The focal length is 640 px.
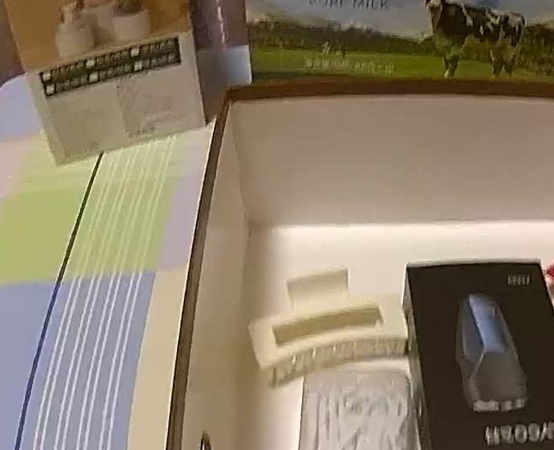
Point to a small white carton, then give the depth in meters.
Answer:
(101,30), 0.439 meters

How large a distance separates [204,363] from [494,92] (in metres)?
0.219

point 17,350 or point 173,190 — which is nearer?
point 17,350

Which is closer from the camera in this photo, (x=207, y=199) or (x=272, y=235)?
(x=207, y=199)

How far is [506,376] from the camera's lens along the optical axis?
0.288 m

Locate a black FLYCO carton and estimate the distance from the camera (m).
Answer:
[494,376], 0.288 m

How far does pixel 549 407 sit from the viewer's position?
0.274m

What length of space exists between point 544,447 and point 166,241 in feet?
0.916

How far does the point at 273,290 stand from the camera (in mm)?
396

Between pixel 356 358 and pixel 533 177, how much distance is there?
0.546 ft

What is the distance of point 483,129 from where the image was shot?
14.34 inches

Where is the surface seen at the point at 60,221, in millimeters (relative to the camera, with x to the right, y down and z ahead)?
(-162, -7, 462)

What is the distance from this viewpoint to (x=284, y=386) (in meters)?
0.347

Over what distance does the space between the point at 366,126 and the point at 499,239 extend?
0.122m

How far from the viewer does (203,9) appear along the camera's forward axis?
141.6cm

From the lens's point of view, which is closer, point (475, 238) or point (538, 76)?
point (475, 238)

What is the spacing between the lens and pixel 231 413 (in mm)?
321

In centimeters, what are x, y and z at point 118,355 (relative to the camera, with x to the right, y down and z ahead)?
(-9.7, 7.5, 37.6)

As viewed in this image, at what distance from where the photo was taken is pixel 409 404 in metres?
0.303

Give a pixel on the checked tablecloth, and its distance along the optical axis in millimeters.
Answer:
(28, 332), 394 millimeters
